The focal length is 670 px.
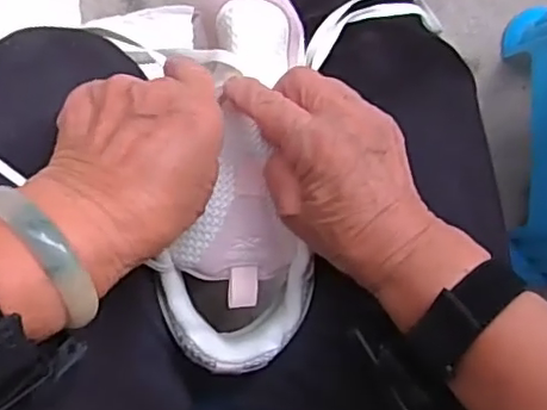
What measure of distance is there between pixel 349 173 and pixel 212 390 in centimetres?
18.8

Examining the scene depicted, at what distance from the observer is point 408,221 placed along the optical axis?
12.44 inches

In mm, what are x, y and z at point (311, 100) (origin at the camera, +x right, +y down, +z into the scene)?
(19, -52, 330)

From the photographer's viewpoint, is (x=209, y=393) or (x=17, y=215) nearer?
(x=17, y=215)

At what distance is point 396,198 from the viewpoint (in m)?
0.32

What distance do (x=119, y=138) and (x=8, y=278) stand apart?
7.6 centimetres

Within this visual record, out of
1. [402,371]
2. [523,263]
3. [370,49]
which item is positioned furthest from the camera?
[523,263]

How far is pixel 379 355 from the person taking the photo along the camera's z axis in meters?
0.33

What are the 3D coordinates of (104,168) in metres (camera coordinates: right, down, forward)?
(-0.072, -0.016, 0.289)

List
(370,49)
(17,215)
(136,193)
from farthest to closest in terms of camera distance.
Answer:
(370,49) → (136,193) → (17,215)

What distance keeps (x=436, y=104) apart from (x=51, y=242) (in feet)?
0.80

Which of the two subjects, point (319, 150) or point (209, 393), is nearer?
point (319, 150)

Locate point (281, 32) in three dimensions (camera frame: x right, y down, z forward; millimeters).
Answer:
(5, -99, 381)

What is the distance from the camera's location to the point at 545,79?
0.65 metres

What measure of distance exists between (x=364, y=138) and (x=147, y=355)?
0.17 meters

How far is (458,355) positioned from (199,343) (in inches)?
5.79

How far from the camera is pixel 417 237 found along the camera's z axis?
12.35 inches

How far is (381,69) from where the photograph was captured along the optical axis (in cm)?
40.7

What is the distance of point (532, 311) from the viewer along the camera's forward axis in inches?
11.36

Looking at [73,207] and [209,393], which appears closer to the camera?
[73,207]

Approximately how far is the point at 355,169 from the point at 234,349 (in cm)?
13.2

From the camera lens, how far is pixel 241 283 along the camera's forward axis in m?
0.38

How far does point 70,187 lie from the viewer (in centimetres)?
28.0
